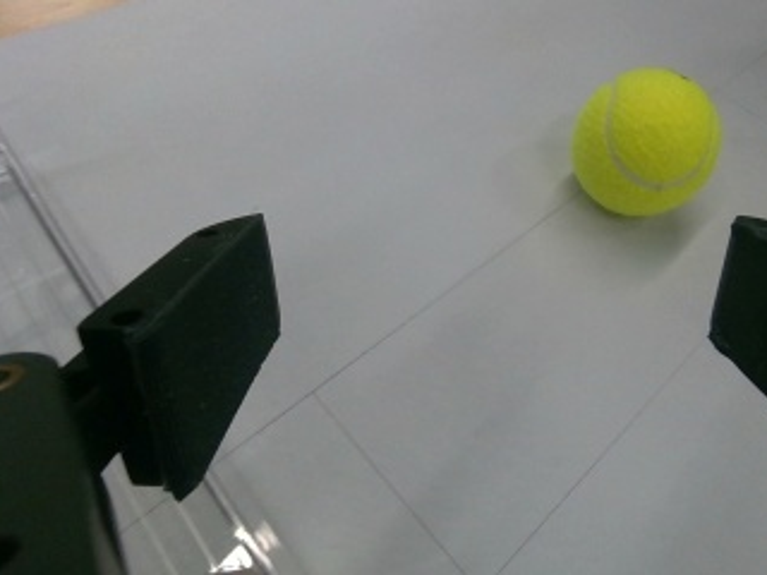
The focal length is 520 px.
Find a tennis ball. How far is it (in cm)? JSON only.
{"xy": [648, 125], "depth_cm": 21.5}
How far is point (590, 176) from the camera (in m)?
0.240
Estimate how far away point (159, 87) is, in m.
0.286
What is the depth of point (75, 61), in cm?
29.1
